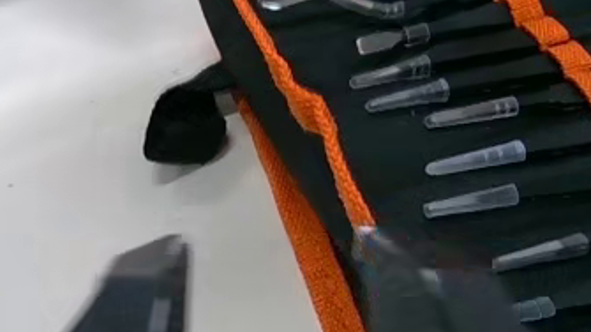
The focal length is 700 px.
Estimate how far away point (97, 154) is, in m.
0.212
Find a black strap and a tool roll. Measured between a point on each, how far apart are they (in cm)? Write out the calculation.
Black strap: pixel (184, 133), depth ≈ 20.2 cm
Tool roll: pixel (498, 57), depth ≈ 21.2 cm
Gap in the image plane ≈ 9.9 cm
Depth gap = 21.2 - 20.2 = 1.0 cm
Distance = √(gap in the image plane² + depth gap²) = √(9.9² + 1.0²) = 10.0 cm
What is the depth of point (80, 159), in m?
0.211
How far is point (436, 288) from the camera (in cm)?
7.4
